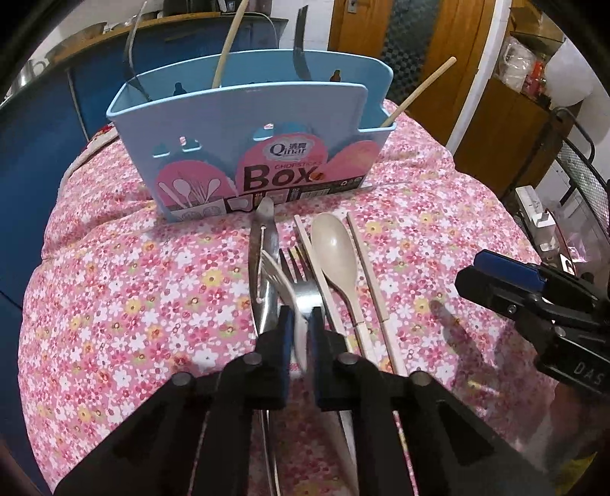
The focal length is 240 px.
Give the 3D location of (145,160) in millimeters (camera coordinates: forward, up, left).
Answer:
(108, 56, 94)

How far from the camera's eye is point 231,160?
0.127 metres

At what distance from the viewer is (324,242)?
148 millimetres

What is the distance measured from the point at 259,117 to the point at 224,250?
8.8cm

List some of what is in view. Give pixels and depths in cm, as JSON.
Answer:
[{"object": "steel fork", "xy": [301, 275], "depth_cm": 14.7}, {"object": "steel knife", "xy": [271, 236], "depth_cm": 16.0}, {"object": "blurred white fork", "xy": [280, 282], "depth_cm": 13.1}, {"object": "beige spoon", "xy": [337, 252], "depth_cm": 14.7}]

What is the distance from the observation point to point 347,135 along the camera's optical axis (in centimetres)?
13.8

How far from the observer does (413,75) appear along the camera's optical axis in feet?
3.086

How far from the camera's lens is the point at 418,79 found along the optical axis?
0.952 m

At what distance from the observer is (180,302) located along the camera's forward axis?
127 millimetres

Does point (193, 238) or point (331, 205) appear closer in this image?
point (193, 238)

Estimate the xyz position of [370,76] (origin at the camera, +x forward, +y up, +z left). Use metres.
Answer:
(0.147, 0.147, -0.055)

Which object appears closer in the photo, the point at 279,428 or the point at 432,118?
the point at 279,428

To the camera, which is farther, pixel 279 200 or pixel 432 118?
pixel 432 118

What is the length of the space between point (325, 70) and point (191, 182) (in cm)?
13.3

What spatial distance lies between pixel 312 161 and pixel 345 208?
2.04 inches

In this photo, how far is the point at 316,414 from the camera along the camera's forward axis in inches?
3.98

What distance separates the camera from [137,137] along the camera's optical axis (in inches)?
3.60

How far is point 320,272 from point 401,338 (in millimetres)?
65
